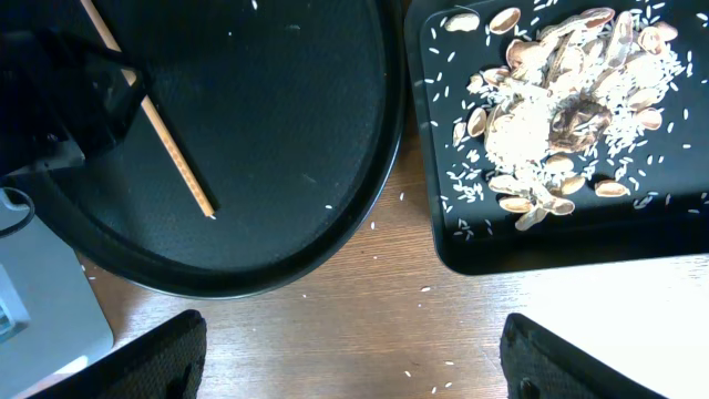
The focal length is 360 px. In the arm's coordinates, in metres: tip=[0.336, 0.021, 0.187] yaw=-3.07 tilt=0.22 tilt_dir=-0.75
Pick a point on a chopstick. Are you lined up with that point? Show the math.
Chopstick: pixel (207, 206)
Going straight down, the gripper lands at: (391, 179)
Error right in the image ~ -0.156 m
Error up in the image ~ -0.029 m
Image right, in the arm's axes = (cos(yaw), sin(yaw)) = (cos(-3.07), sin(-3.07)) = (-0.997, -0.072)
Image up, in the arm's axes = (-sin(yaw), cos(yaw)) = (0.072, -0.997)
Move = error right * image right + error up * image up = -0.156 * (-0.997, -0.072) + (-0.029) * (0.072, -0.997) = (0.153, 0.040) m
Goal = tip + move = (0.336, 0.021) + (0.153, 0.040) = (0.489, 0.061) m
Distance to move = sqrt(0.153**2 + 0.040**2) = 0.158 m
Lined up (within 0.02 m)? 0.158 >= 0.02, so no
